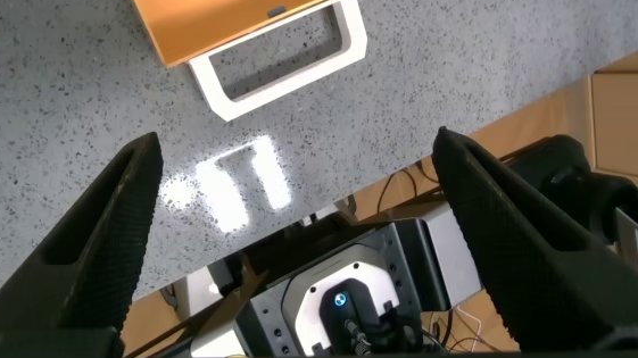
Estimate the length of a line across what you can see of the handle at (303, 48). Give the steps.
Physical size ≈ 14.5 cm
Opposite edges: (203, 93), (362, 22)
Apparent size = √((362 - 203)² + (93 - 22)²) = 174 px
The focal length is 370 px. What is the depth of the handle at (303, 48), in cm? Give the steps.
Distance from the camera = focal length · physical size / apparent size = 370 · 14.5 / 174 = 30.8 cm
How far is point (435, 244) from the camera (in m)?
0.45
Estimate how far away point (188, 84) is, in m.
0.31
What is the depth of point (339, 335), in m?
0.46
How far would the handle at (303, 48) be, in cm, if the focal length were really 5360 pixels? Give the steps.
Distance from the camera = focal length · physical size / apparent size = 5360 · 14.5 / 174 = 446.7 cm
